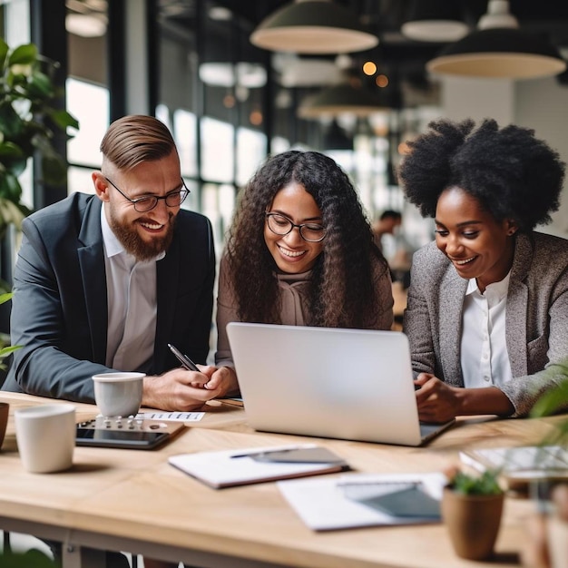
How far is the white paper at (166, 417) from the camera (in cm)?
176.7
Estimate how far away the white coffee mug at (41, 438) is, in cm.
135.3
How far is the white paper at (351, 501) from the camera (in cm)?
119.0
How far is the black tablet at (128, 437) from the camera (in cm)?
153.7
